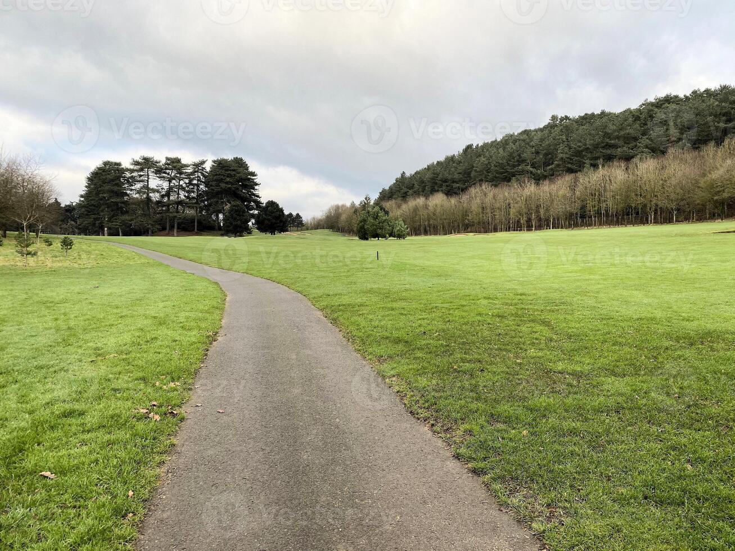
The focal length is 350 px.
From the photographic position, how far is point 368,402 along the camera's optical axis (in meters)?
6.04

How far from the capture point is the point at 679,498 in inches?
141

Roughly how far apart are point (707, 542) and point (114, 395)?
8150 mm

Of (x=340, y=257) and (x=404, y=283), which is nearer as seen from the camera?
(x=404, y=283)

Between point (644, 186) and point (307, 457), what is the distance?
86715 mm

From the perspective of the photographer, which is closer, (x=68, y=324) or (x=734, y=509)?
(x=734, y=509)

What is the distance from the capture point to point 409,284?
18.3m

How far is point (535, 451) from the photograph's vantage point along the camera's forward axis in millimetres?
4461

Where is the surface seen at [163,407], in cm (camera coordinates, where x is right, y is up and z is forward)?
(-343, -223, 584)

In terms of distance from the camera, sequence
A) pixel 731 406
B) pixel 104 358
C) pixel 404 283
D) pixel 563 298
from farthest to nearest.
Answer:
1. pixel 404 283
2. pixel 563 298
3. pixel 104 358
4. pixel 731 406

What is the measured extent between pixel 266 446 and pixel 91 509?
1890 millimetres

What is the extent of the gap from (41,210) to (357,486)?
53219mm

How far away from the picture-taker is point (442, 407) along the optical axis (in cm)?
568

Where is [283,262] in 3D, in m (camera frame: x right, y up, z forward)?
(-7.72, 1.22, 31.89)

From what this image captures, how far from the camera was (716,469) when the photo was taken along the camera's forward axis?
399 centimetres

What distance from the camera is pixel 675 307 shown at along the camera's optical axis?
11.4m

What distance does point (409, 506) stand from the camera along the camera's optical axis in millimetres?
3666

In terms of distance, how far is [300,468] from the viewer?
14.0ft

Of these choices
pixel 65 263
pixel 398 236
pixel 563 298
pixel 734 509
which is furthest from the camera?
pixel 398 236

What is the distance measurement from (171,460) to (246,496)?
55.2 inches

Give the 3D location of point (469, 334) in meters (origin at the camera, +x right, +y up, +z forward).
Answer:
(2.80, -1.63, 9.51)

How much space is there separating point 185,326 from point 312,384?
602 cm
